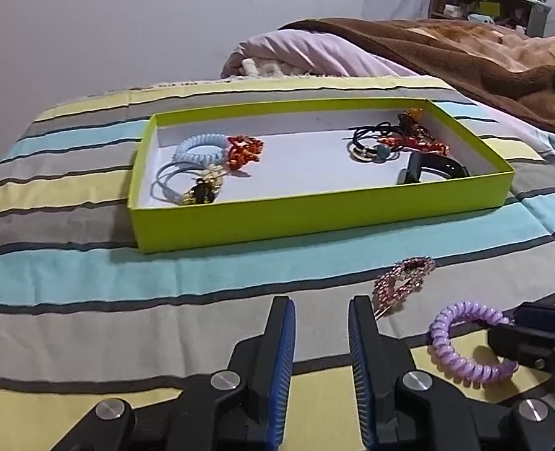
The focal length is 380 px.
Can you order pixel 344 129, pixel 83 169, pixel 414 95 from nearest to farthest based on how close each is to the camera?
pixel 83 169, pixel 344 129, pixel 414 95

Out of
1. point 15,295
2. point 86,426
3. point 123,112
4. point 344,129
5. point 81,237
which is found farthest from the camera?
point 123,112

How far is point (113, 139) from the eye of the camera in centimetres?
36.1

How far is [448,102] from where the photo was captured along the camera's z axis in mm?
440

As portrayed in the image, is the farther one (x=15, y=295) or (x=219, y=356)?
(x=15, y=295)

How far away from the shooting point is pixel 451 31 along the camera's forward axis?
91.8cm

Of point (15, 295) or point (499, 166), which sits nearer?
point (15, 295)

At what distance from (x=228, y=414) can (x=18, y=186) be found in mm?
328

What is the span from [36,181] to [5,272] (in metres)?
0.116

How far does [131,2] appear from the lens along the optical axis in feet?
3.496

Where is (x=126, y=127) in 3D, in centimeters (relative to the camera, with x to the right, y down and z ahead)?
(-16.6, -10.4, 38.2)

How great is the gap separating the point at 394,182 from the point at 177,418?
0.264 m

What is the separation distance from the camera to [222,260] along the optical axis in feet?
0.759

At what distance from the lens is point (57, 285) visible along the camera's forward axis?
210 mm

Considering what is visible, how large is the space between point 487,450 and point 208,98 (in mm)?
445

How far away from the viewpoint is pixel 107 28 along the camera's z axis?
1.066 meters

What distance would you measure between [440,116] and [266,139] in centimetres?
17.7

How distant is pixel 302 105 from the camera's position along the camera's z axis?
35.2 cm

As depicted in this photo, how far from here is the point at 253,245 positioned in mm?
242

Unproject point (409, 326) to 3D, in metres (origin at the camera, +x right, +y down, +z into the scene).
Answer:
(0.070, 0.055, 0.192)

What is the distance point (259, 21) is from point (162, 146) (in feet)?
4.349

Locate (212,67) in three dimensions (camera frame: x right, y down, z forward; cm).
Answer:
(-27.4, -62.3, 141.8)

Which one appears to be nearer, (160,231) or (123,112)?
(160,231)
